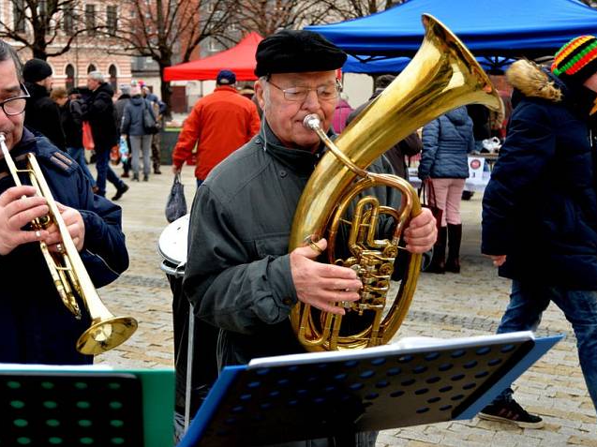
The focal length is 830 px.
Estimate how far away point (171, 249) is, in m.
3.41
